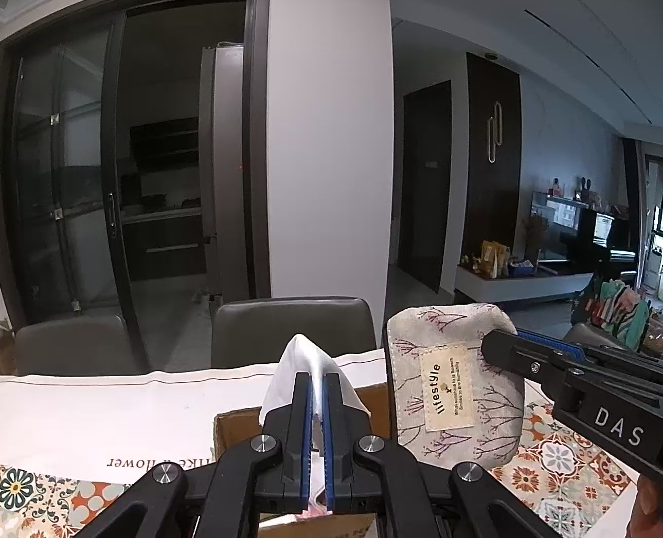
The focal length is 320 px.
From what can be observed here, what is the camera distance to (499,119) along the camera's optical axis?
2225 mm

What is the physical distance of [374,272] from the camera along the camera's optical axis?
1.586 meters

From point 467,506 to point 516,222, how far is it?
3.216 m

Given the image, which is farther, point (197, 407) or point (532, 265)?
point (532, 265)

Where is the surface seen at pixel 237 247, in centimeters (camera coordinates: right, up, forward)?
(-45.8, 10.9, 150.8)

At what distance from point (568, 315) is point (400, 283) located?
6.061 ft

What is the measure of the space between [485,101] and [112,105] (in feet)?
8.809

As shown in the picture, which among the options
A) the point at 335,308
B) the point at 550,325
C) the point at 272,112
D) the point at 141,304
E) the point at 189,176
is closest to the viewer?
the point at 335,308

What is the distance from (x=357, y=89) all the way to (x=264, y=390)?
51.48 inches

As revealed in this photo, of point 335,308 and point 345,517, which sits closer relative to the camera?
point 345,517

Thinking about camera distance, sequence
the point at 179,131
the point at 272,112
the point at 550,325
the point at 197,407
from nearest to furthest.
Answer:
1. the point at 197,407
2. the point at 272,112
3. the point at 550,325
4. the point at 179,131

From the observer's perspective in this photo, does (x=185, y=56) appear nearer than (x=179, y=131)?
Yes

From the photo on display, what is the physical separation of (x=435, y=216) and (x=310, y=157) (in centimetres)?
202.1

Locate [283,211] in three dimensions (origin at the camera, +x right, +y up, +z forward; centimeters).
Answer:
(-21.1, 25.5, 137.5)

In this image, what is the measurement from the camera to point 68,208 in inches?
45.56

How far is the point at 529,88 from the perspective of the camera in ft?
7.582

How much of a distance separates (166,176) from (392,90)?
2750 mm

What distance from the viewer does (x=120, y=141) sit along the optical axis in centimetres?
272.3

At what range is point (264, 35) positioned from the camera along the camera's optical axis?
43.55 inches

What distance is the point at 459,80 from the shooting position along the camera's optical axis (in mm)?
2279

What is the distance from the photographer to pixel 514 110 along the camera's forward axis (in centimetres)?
231.7

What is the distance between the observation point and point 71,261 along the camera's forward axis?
123.6 cm

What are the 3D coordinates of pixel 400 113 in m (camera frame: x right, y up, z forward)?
(0.822, 1.851, 3.373)
